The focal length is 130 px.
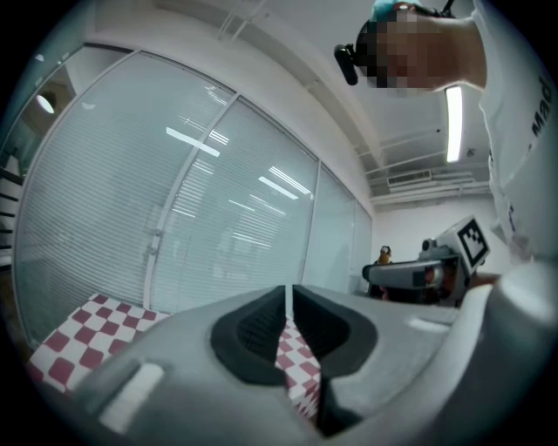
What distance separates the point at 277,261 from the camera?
1.09 metres

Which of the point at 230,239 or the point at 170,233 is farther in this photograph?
the point at 230,239

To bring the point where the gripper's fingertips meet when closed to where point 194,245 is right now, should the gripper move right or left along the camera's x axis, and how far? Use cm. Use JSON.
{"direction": "left", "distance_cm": 53.3}

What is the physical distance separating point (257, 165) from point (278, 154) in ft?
0.97

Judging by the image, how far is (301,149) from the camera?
4.646 ft

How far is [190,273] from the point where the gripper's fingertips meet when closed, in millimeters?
832

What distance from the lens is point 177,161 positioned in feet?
2.10

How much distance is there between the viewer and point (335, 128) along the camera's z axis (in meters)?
2.05

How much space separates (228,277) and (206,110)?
125.4 centimetres

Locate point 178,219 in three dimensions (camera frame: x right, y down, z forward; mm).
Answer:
(-604, -16, 655)

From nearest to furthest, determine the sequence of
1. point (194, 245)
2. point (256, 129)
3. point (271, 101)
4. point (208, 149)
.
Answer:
1. point (194, 245)
2. point (208, 149)
3. point (256, 129)
4. point (271, 101)

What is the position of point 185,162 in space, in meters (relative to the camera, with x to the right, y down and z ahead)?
(-0.602, -0.378, 0.672)

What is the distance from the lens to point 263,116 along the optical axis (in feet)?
3.60

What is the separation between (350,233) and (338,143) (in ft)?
5.35

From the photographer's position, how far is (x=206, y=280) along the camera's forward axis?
28.63 inches

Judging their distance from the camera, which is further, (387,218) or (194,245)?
(387,218)

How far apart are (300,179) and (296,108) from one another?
3.412 feet

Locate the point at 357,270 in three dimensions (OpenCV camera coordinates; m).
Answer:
(1.478, 0.930, 2.262)

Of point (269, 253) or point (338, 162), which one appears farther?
point (338, 162)

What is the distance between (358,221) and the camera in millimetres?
2354

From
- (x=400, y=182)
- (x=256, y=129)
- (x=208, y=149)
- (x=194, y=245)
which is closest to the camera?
(x=194, y=245)

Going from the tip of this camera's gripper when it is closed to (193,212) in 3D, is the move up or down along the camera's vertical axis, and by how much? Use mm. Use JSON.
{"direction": "up", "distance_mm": 118}

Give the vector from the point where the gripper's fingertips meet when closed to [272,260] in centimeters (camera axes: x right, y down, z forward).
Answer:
(-8.3, 25.7, 95.3)

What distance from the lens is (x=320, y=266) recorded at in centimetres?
147.8

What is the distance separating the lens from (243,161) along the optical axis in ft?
3.13

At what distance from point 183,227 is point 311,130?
1853 millimetres

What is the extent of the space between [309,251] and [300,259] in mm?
160
